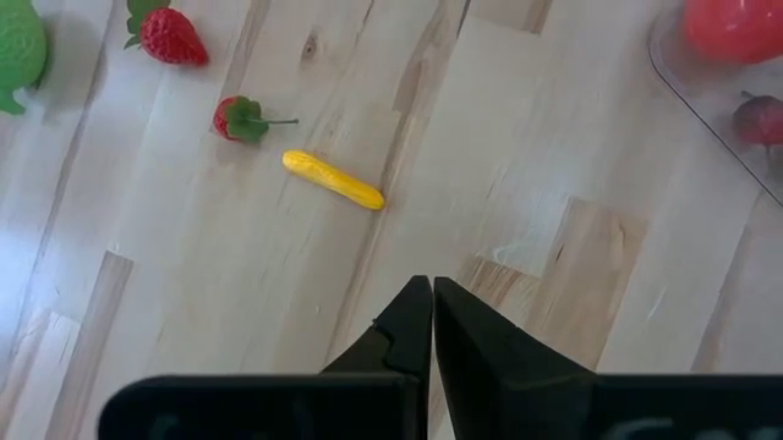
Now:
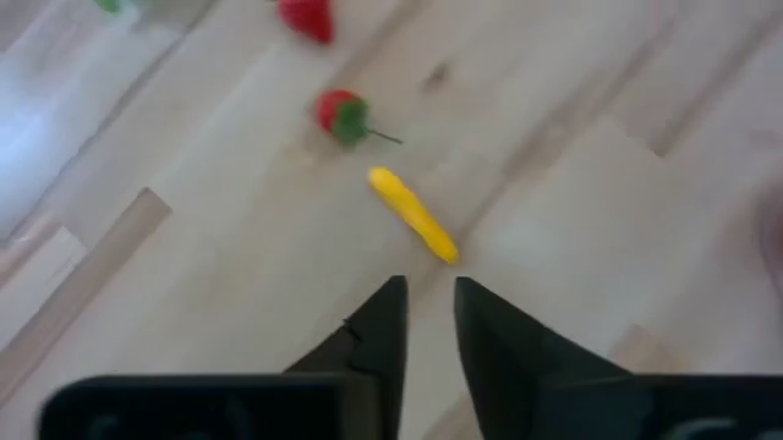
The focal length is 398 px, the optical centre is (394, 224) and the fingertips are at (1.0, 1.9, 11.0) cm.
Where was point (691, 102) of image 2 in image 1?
out of view
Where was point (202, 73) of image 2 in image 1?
[114, 136]
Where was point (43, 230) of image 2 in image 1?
[39, 322]
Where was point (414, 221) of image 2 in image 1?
[336, 185]
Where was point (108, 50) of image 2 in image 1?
[31, 148]
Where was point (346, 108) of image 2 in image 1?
[233, 110]
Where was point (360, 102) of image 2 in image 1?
[245, 100]
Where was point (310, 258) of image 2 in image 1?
[261, 255]
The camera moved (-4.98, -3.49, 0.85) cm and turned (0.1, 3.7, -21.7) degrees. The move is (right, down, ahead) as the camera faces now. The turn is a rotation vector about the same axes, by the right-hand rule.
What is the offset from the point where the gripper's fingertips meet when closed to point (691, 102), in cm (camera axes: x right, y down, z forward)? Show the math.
In image 1: out of view, so can't triangulate
Depth by eye: about 22.1 cm
Right of the camera: about 16.8 cm
Down from the camera: about -6.9 cm
From the fingertips = (right, down, depth) - fingertips = (16.8, -6.9, 22.1) - (1.0, 1.9, 11.0) = (15.8, -8.8, 11.1) cm
Would the fingertips close on that exact spot? no
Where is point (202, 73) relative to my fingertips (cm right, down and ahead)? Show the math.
In image 1: (114, 136)
Lens distortion: small
Corrected for the turn = (114, 136) rotated by (-0.1, -3.7, 21.7) degrees = (130, 26)
Shift in x = 130 - 202 = -72 px
Pixels from centre = 130 - 394 = -264 px
Depth = (focal length * move right - pixels from centre * move ahead) / shift = (398 * (-4.98) - (-264) * 0.85) / (-72) = (-1982.04 - (-224.4)) / (-72) = -1757.64 / (-72) = 24.4 cm
Right of the camera = (x - centre x) * depth / focal length = (202 - 394) * 24.4 / 398 = -11.8 cm
Down from the camera = (y - centre y) * depth / focal length = (73 - 224) * 24.4 / 398 = -9.3 cm
From the fingertips = (right, down, depth) - fingertips = (-11.8, -9.3, 24.4) - (1.0, 1.9, 11.0) = (-12.8, -11.2, 13.4) cm
Would the fingertips close on that exact spot? no
